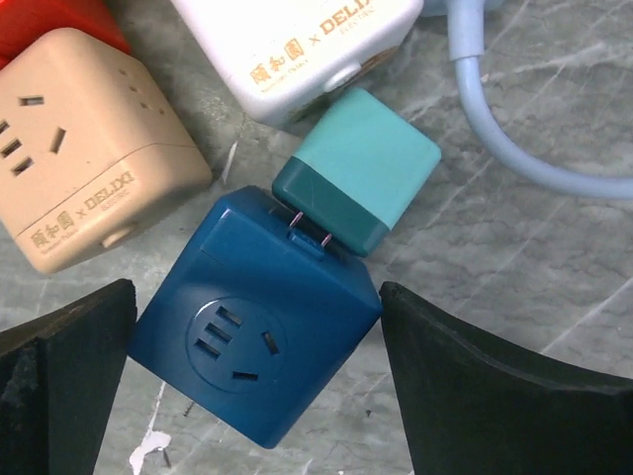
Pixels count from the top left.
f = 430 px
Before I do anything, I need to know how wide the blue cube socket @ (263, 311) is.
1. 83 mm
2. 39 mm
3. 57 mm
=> 3.
